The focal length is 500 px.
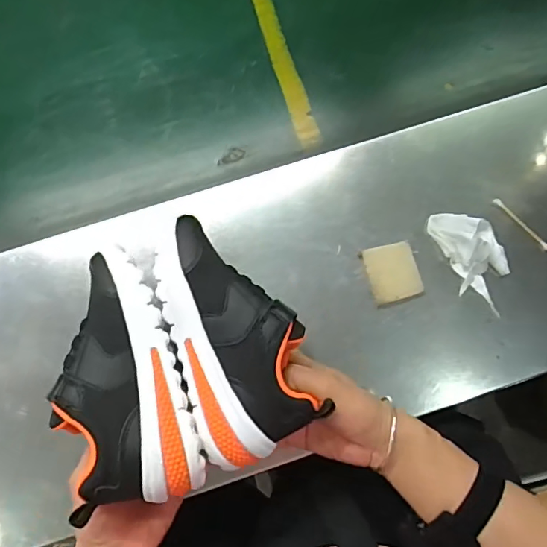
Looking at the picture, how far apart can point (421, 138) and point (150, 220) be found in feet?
0.92

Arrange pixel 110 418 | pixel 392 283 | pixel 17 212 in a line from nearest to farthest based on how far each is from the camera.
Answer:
pixel 110 418
pixel 392 283
pixel 17 212

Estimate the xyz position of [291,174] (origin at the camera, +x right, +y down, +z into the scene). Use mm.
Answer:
(18, -100, 506)

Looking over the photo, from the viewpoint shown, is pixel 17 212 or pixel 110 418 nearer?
pixel 110 418

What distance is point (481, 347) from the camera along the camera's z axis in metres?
0.48

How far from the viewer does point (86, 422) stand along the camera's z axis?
35.6cm

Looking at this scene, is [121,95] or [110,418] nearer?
[110,418]

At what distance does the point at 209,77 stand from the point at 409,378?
37.7 centimetres

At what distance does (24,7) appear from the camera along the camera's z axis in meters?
0.56

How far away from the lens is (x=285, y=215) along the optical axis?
0.49m

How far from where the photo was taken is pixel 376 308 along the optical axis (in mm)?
473

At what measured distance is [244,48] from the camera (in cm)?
55.0

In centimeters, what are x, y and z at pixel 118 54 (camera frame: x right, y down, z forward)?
(-17.0, -24.1, 55.2)

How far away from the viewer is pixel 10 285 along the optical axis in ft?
1.59

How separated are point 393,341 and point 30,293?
13.98 inches

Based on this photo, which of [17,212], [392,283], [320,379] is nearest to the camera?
[320,379]

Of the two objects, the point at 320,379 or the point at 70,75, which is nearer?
the point at 320,379

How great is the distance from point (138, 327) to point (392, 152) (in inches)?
11.80

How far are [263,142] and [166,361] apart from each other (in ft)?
0.86

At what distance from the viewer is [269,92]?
1.779ft

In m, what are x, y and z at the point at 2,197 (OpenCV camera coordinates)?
(-0.283, -0.080, 0.523)

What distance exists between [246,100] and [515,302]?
1.124 feet

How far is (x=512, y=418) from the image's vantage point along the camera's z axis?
1229 millimetres
